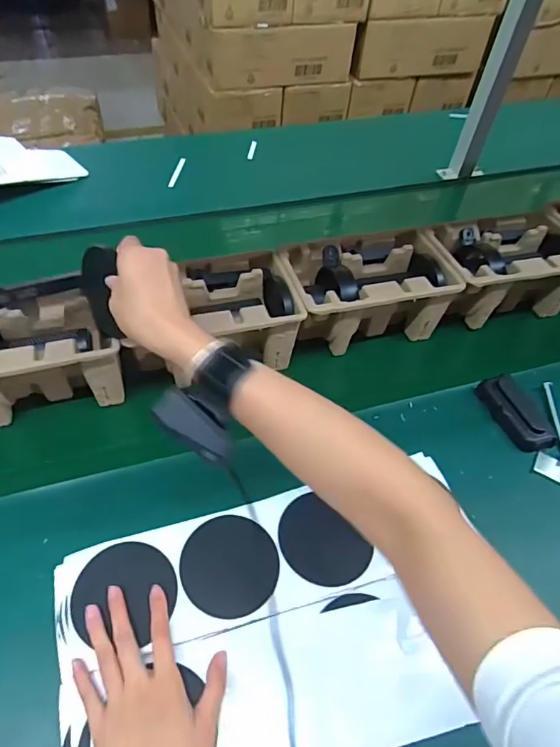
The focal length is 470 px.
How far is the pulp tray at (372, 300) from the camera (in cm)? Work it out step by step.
Edge pixels: (304, 304), (462, 275)
Physical span ≈ 23.4 cm
Apparent span = √((462 − 304)² + (304 − 275)²) = 161 px
Distance = focal length × physical span ÷ apparent span = 470 × 23.4 ÷ 161 = 68.3 cm
